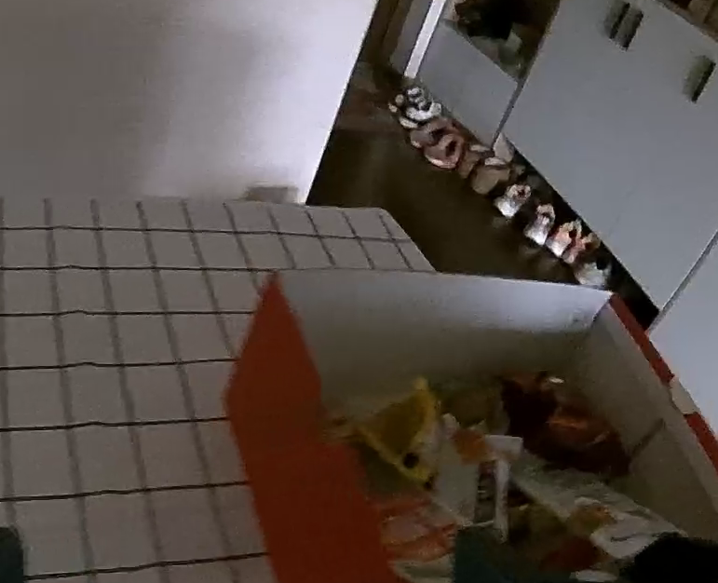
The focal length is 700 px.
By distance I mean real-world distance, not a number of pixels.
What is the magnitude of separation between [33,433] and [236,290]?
0.648 feet

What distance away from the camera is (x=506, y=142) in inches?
102.94

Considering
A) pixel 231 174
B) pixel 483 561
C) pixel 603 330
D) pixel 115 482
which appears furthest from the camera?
pixel 231 174

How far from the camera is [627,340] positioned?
1.574 feet

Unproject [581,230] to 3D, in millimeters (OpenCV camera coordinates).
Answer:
(777, -221, 2338)

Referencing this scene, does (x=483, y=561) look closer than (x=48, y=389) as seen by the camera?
Yes

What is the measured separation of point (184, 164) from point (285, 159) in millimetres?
207

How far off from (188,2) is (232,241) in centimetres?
69.2

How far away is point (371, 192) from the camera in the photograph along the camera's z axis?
2308mm

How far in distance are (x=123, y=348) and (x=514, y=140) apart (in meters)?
2.340

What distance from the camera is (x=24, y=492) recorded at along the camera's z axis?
32.6cm

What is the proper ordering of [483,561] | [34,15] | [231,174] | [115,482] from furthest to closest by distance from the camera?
[231,174] → [34,15] → [115,482] → [483,561]

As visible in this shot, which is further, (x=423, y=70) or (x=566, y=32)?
(x=423, y=70)

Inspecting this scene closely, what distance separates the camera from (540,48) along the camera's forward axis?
7.861 feet

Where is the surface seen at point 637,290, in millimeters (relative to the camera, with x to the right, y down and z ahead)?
(921, -23, 2170)

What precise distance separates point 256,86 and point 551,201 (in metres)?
1.526

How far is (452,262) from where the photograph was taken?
7.020 feet

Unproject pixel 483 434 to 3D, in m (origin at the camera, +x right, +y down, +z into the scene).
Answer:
(0.080, 0.088, 0.431)

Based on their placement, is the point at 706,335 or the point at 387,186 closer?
the point at 706,335

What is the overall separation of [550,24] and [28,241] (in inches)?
90.32

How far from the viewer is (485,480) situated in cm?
38.8

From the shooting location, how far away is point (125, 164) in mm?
1225

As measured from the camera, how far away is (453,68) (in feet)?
9.290
